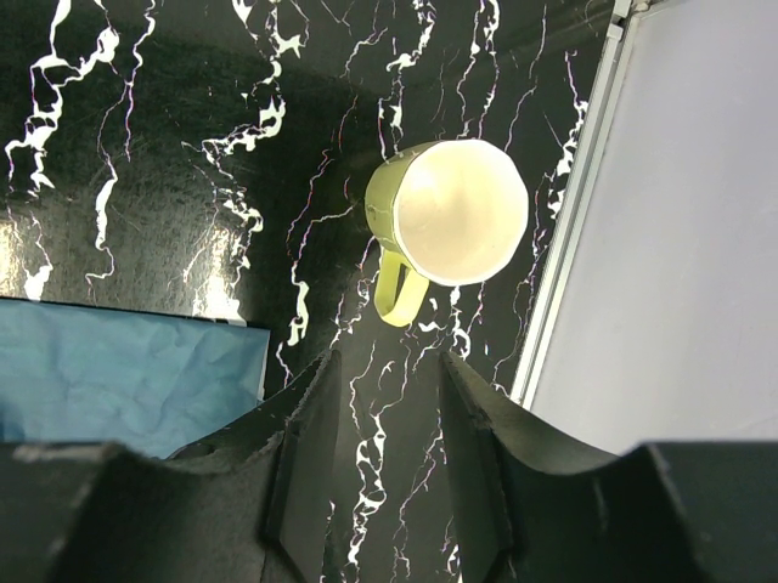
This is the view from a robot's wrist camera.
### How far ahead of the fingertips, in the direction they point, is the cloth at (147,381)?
9.7 centimeters

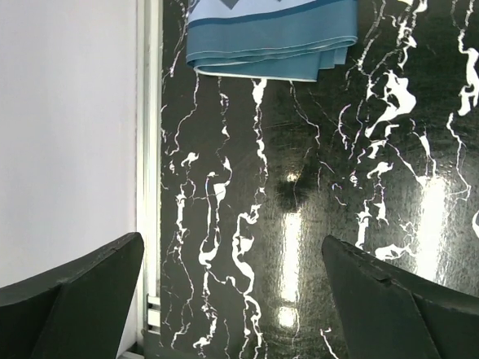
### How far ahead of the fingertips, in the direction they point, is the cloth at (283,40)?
21.3 centimeters

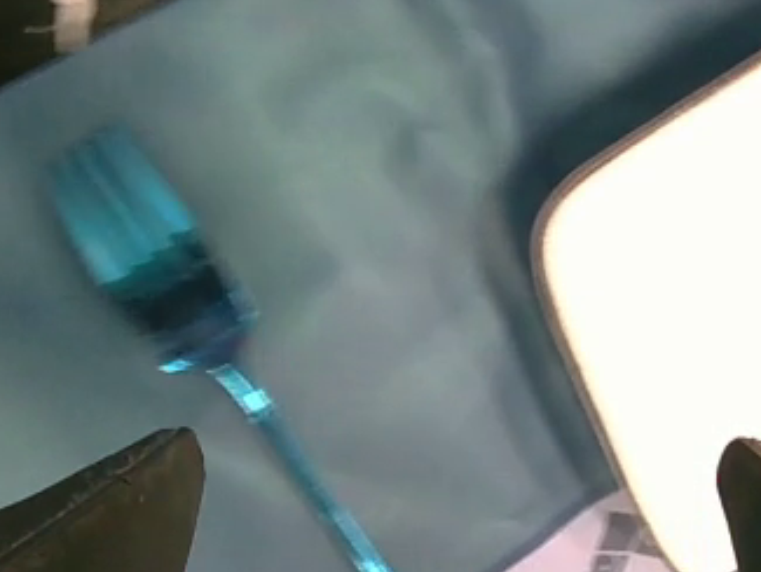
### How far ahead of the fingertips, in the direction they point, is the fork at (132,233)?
6.9 centimeters

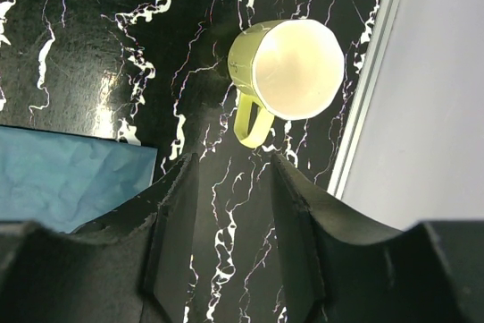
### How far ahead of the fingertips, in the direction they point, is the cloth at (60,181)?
9.7 centimeters

